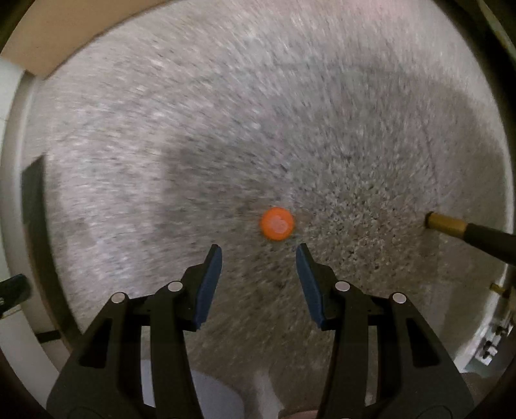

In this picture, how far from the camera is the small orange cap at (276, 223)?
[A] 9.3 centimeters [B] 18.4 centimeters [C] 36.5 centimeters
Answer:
B
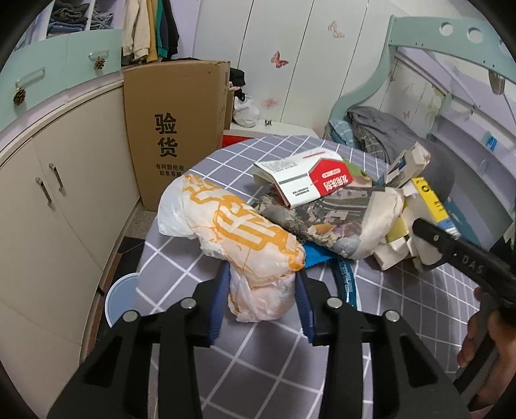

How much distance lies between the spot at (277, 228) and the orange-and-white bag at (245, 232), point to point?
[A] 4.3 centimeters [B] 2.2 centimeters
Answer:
B
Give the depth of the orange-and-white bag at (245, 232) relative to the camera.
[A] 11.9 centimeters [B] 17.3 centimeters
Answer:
A
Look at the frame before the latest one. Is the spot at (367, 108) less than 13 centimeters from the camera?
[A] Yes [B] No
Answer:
B
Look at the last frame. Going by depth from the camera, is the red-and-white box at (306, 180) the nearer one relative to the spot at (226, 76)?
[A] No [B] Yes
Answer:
B
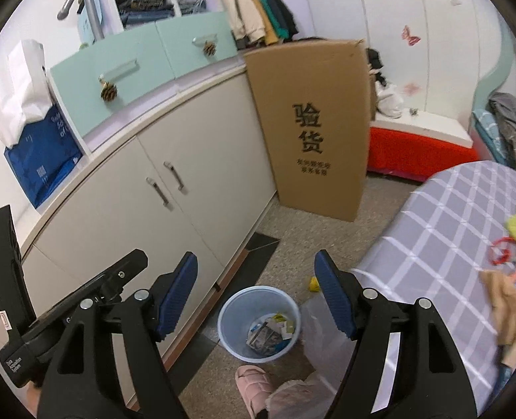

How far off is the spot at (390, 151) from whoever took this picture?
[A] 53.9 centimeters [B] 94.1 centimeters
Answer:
B
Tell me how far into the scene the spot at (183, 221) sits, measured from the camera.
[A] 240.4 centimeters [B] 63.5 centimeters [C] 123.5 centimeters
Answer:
B
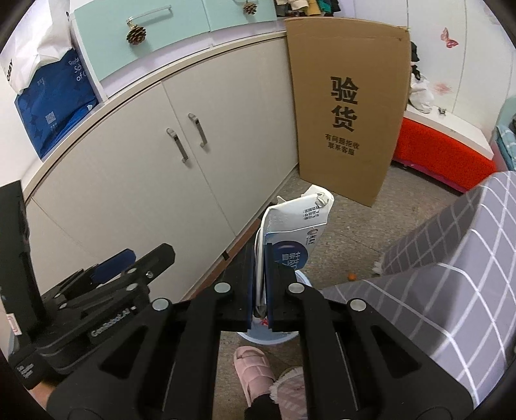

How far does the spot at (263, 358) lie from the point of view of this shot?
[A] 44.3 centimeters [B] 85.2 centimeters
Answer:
A
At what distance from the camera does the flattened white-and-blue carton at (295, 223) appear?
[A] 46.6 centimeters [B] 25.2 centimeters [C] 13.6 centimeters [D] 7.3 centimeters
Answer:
C
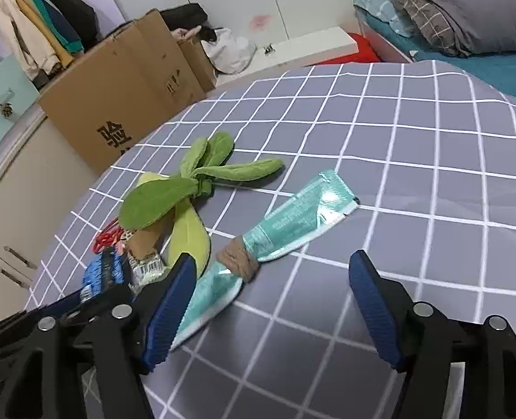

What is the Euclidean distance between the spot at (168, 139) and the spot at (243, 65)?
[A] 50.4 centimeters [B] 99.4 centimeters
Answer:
B
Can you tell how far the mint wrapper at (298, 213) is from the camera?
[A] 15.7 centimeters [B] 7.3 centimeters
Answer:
A
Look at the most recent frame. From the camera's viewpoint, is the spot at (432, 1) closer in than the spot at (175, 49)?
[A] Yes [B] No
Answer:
A
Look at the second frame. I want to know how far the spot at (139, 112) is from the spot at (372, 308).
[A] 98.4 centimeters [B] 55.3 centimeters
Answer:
A
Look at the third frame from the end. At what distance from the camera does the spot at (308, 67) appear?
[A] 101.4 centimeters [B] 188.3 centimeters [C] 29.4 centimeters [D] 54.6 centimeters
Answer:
D
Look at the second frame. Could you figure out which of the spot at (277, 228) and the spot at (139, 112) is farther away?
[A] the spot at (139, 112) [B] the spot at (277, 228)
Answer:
A
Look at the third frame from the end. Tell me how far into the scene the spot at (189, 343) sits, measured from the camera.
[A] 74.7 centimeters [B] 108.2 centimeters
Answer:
A
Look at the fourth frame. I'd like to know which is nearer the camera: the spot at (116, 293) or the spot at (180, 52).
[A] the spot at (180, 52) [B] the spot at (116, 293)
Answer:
B
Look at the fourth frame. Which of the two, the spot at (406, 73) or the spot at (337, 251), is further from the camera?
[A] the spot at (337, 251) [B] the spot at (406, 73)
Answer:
A
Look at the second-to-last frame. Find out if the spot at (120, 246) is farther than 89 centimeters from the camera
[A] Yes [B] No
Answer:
B
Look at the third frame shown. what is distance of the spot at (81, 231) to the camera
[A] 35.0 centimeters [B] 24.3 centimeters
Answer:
A
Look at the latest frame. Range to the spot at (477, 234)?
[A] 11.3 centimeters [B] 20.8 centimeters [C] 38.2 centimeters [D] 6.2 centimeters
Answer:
A
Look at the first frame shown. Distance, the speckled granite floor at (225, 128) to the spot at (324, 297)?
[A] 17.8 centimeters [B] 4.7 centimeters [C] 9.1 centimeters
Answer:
A
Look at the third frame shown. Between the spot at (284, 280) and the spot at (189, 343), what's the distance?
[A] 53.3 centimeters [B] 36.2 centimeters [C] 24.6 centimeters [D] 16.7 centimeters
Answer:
A
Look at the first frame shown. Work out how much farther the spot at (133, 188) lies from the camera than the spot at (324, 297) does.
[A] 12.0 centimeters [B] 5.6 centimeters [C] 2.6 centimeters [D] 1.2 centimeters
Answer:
A
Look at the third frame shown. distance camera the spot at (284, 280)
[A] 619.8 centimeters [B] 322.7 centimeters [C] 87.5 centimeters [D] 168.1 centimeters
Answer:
C
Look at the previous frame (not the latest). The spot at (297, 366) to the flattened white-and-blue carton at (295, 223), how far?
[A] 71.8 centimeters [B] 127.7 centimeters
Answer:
A
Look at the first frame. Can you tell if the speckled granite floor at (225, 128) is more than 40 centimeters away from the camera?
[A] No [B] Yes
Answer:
A
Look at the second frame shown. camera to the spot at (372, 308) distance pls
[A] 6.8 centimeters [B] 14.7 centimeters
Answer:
B
